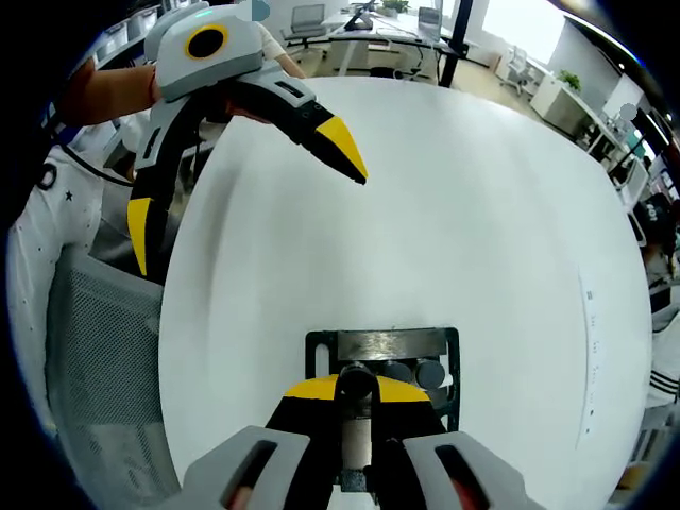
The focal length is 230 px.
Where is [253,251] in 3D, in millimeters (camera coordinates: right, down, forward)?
(-101, -19, 221)

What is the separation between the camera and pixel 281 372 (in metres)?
0.182

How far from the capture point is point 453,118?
1.038ft

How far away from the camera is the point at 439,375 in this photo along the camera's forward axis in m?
0.123

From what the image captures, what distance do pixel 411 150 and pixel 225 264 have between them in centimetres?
27.8

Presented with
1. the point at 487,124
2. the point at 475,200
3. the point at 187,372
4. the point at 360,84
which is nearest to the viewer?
the point at 187,372

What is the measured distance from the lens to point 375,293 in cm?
20.8

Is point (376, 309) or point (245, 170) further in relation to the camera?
point (245, 170)

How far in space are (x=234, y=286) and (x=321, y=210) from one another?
0.122m

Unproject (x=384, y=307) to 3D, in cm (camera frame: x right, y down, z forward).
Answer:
(3.1, 3.6, 20.4)

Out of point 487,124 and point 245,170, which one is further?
point 487,124

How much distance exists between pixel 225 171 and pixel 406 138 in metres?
0.265

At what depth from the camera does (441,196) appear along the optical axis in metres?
0.249

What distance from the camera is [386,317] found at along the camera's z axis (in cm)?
20.1

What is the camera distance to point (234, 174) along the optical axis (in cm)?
25.9

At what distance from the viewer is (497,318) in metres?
0.200

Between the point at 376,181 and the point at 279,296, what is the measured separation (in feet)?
0.561

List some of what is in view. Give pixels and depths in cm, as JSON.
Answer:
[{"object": "vise", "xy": [320, 346], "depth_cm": 18.8}]
